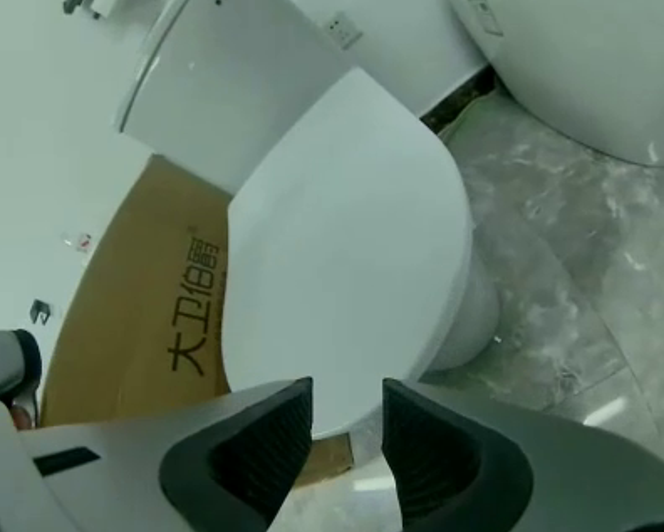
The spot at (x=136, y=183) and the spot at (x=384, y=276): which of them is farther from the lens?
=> the spot at (x=136, y=183)
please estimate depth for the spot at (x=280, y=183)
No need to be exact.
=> 14in
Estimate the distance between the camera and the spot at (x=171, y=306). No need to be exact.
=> 19in
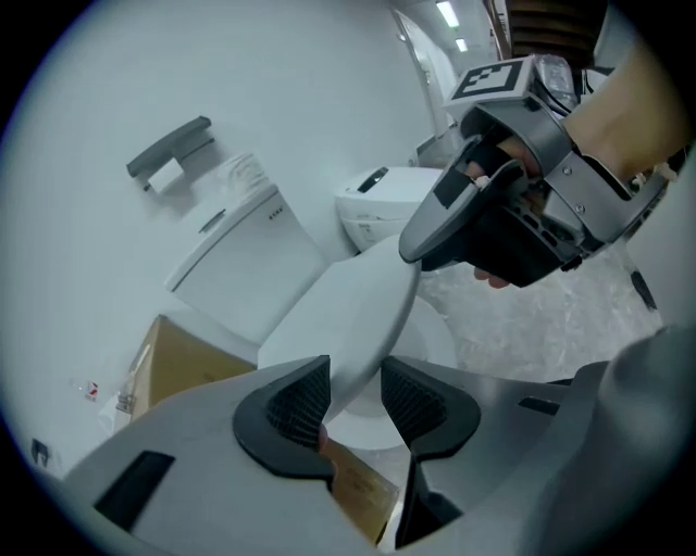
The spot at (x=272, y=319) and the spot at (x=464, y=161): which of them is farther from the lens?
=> the spot at (x=272, y=319)
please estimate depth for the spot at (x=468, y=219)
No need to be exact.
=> 3in
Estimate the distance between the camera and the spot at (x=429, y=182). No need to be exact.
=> 24in
